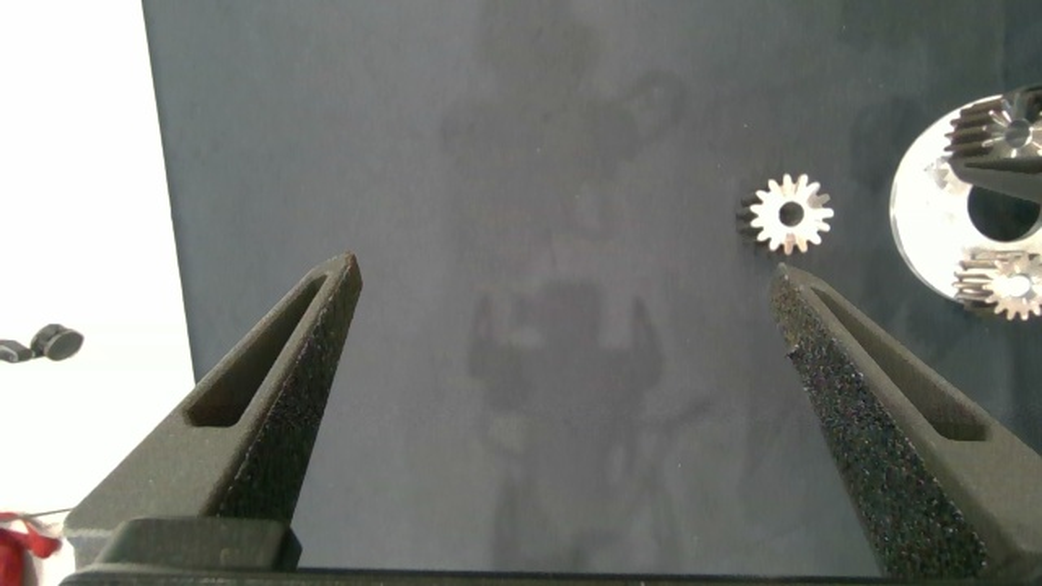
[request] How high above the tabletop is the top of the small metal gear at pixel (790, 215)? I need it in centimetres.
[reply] 2.7
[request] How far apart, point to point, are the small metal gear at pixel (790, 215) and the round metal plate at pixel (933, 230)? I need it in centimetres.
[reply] 9.6
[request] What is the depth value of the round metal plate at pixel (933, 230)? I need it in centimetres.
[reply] 35.0
